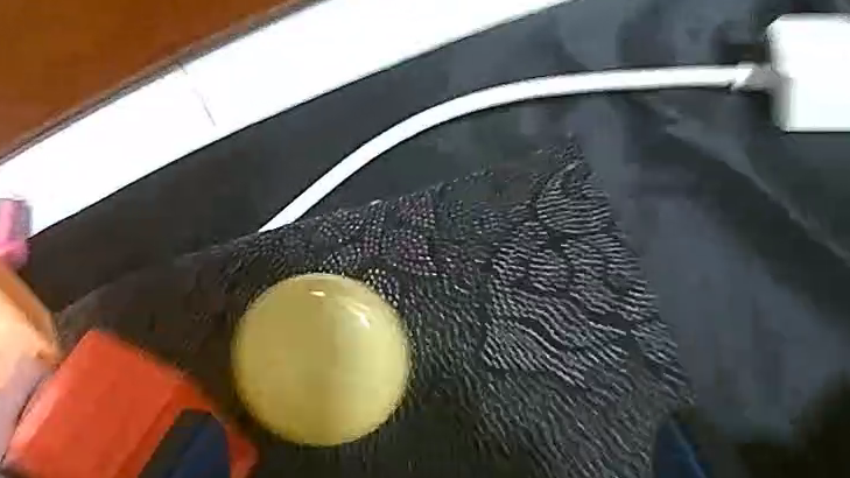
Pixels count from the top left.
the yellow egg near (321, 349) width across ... 2 inches.
